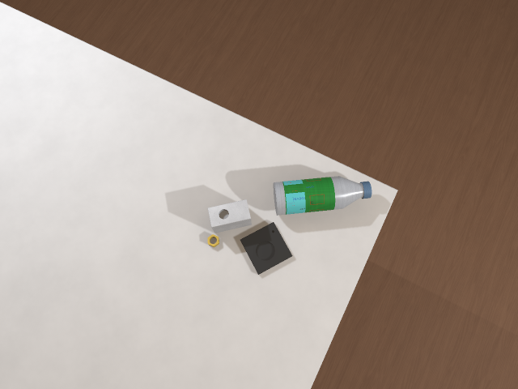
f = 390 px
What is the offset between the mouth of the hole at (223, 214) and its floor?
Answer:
about 1.0 cm
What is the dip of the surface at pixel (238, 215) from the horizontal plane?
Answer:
about 0 degrees
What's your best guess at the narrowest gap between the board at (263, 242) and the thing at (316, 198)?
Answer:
about 1.4 cm
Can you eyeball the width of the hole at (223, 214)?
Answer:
about 1.7 cm
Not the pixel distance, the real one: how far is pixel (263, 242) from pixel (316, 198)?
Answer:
about 12.2 cm
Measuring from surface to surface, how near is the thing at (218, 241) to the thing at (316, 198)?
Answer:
about 10.9 cm
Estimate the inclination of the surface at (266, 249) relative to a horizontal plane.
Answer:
about 0 degrees
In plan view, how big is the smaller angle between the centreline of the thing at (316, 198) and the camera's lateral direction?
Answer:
about 6 degrees
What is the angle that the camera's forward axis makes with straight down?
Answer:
about 16 degrees
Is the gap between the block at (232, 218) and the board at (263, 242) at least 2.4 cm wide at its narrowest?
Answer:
no
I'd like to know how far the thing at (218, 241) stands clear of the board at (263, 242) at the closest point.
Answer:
about 3.7 cm
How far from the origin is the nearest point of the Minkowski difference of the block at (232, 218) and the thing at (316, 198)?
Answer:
about 4.6 cm
